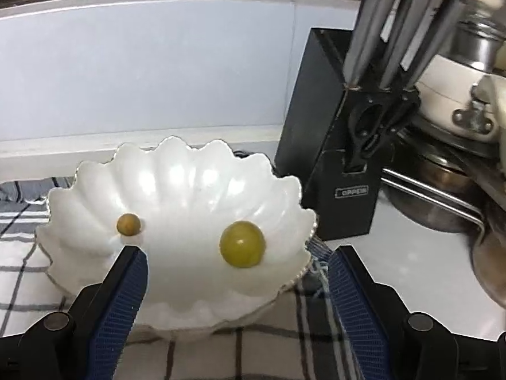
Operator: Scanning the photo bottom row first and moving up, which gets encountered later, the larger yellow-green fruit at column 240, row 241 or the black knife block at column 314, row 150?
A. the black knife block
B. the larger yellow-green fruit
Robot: A
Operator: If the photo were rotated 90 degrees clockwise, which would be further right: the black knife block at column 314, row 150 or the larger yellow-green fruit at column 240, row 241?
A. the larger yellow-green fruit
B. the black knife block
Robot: B
